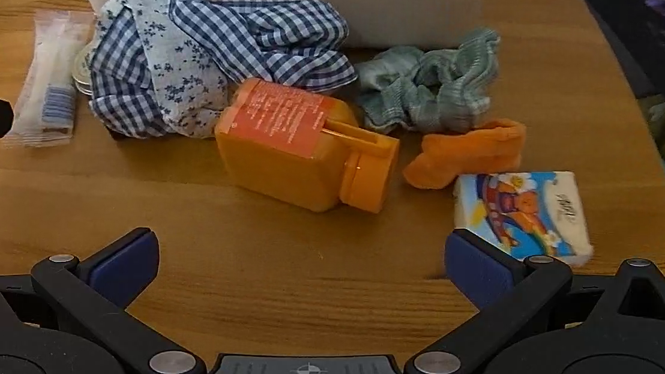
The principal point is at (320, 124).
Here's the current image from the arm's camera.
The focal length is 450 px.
Find the orange sock in the camera frame (x right, y down, z forward) and report its coordinates in inches.
Answer:
(3.3, 0.4, 7.7)
Report the vector from the camera to the orange bottle as three numbers in inches, with axes x right, y down, z forward.
Answer:
(-0.2, 0.3, 7.4)
